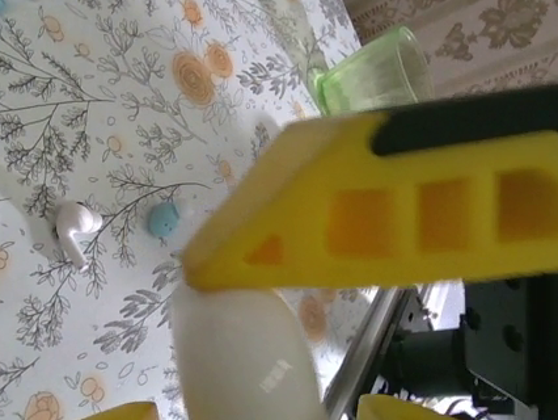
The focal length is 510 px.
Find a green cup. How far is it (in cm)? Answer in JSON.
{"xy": [385, 72], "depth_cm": 44.9}
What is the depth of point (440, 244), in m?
0.074
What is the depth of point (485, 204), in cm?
7.0
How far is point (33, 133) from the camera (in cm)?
24.8
